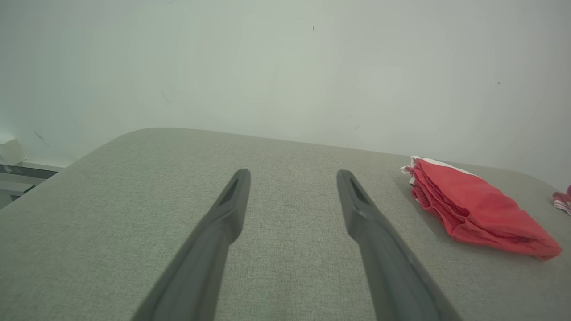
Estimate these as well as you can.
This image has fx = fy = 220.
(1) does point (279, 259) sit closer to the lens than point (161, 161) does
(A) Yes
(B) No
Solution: (A) Yes
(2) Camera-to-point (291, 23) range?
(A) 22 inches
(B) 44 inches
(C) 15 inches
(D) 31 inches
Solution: (A) 22 inches
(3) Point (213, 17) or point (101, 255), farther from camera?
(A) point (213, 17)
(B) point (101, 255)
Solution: (A) point (213, 17)
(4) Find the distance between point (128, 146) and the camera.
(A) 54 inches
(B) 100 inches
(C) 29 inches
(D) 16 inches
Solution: (D) 16 inches
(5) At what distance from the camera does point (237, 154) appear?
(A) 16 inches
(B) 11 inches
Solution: (A) 16 inches
